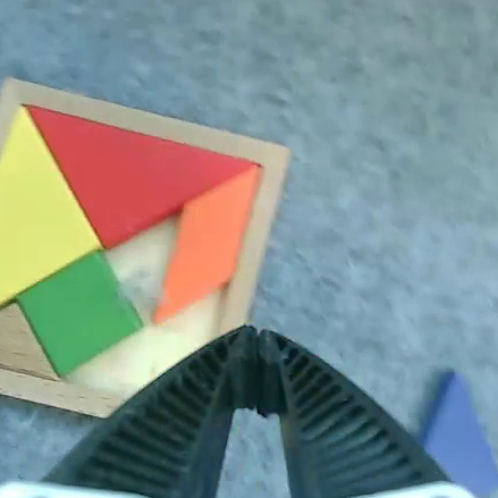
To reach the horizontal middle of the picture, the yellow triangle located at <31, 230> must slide right.
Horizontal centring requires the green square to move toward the right.
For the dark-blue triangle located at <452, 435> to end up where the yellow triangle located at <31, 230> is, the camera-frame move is 6.4 inches to the left, 3.1 inches up and 0.0 inches forward.
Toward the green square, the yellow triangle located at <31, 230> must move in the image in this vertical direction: down.
